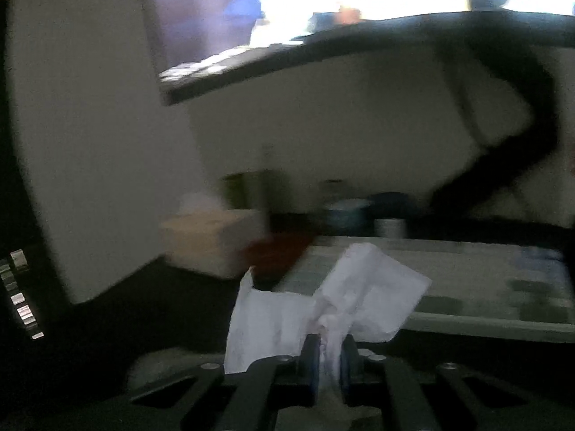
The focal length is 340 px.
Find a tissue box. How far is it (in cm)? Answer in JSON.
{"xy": [206, 243], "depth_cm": 42.1}
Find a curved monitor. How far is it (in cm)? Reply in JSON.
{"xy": [221, 24], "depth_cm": 27.0}
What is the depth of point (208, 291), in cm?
41.5
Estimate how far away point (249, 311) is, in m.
0.156
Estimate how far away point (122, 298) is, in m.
0.430
